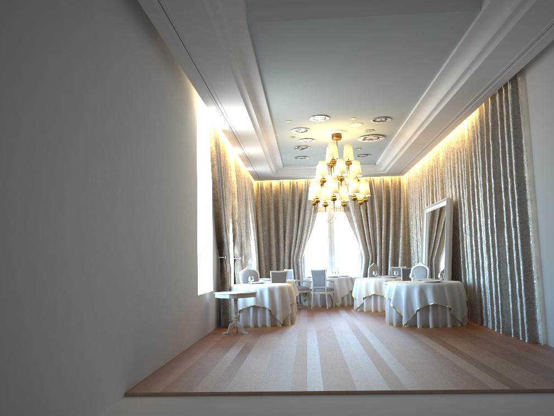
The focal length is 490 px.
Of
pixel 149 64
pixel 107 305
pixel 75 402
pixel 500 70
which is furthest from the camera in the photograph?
pixel 500 70

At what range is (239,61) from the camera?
714 cm

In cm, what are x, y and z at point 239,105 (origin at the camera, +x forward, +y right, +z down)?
(867, -66, -180)

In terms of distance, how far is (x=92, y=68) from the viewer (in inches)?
178

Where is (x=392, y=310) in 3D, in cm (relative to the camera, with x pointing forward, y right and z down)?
(1008, 235, 209)

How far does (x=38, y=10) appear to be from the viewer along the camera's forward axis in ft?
11.9

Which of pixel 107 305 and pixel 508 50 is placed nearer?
pixel 107 305

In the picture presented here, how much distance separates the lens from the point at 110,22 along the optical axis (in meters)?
4.99

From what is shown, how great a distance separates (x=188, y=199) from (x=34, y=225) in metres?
4.58

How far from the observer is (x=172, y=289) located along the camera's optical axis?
22.8 ft

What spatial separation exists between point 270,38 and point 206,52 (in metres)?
0.90

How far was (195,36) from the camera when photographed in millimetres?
6039

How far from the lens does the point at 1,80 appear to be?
10.3 feet

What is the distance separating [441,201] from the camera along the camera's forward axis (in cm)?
1127

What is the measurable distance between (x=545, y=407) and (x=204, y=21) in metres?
5.22

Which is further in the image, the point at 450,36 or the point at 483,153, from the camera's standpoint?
the point at 483,153

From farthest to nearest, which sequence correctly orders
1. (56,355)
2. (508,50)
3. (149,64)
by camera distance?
(508,50)
(149,64)
(56,355)

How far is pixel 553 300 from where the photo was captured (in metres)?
6.98

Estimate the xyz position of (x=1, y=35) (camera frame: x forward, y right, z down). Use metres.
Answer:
(3.17, -1.76, -1.11)

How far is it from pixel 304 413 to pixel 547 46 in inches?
237

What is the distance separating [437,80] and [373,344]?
176 inches

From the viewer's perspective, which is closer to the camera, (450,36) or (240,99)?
(450,36)

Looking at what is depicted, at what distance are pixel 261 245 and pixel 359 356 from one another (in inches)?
382
